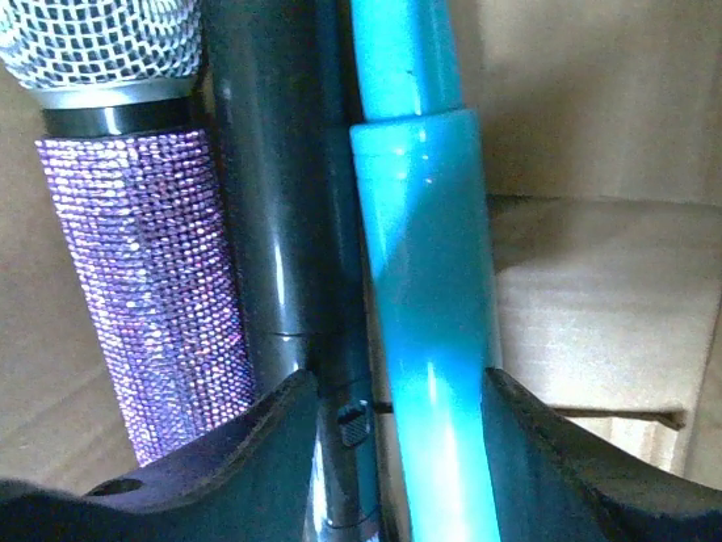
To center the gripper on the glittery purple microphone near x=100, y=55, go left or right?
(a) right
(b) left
(b)
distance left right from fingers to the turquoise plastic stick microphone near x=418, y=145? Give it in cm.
Right by 0.4 cm
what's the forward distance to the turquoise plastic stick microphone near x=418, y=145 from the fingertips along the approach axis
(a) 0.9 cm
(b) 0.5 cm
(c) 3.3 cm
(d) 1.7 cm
(c)
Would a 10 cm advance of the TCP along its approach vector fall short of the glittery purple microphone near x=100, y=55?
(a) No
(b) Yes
(a)
